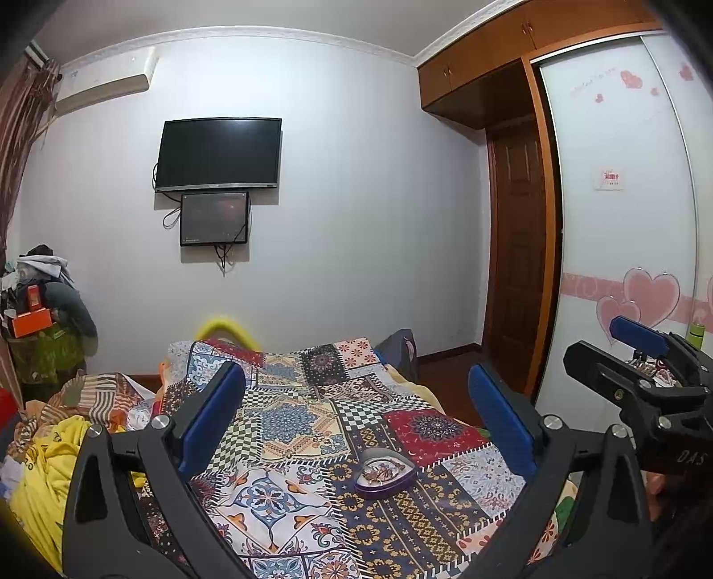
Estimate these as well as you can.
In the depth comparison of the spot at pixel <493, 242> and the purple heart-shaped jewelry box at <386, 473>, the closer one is the purple heart-shaped jewelry box at <386, 473>.
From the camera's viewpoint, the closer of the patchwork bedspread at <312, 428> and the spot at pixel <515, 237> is the patchwork bedspread at <312, 428>.
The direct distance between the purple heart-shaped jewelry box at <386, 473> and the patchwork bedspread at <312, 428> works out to 0.7 ft.
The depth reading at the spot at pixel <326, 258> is 5.5 ft.
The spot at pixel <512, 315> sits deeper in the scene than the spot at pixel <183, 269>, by 2.0 ft.
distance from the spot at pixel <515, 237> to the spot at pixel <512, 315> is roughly 2.0 ft
